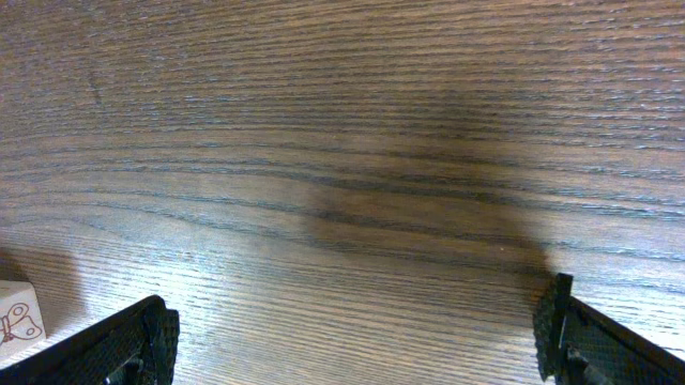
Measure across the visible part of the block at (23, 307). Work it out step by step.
Real span ≈ 2.9 cm
Edge pixels: (23, 282), (23, 349)
Apparent span = 349 − 282 = 67 px
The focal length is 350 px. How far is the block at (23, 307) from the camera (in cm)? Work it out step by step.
Depth = focal length × real span / apparent span = 350 × 2.9 / 67 = 15.1 cm
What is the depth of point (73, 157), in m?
0.139
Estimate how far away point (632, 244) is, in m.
0.090
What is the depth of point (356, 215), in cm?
11.0
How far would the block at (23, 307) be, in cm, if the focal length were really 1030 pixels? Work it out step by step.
Depth = focal length × real span / apparent span = 1030 × 2.9 / 67 = 44.6 cm
